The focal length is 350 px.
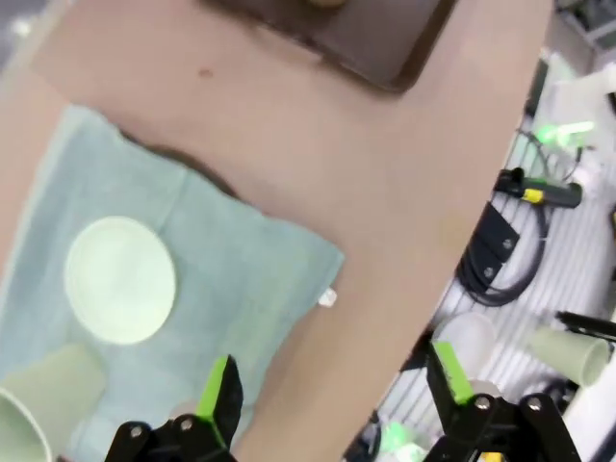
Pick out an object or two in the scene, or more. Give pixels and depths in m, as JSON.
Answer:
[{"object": "mat", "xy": [212, 279], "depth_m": 0.344}, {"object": "tumbler", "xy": [38, 409], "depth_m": 0.193}, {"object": "bowl", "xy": [120, 279], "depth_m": 0.286}]

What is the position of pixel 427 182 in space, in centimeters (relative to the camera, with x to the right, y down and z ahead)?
(13.7, -6.1, 38.0)

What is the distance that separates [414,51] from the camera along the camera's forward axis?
36.6 cm

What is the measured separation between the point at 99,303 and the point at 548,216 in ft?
2.362

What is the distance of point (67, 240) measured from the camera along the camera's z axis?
1.053 feet

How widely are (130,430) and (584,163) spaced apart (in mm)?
783

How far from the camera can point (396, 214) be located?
37.6 centimetres

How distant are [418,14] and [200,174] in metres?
0.334

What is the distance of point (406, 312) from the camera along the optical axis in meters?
0.382

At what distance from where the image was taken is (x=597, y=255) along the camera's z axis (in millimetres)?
595

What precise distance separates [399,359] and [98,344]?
34.5 cm

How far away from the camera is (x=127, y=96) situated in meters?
0.331

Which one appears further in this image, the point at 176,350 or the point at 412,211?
the point at 412,211

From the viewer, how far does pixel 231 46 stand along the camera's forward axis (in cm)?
34.4

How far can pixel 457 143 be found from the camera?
384 millimetres

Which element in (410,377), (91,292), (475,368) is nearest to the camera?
(91,292)

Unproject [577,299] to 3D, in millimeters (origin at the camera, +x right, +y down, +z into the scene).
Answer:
(587, 138, 591)

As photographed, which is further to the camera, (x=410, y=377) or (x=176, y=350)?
(x=410, y=377)
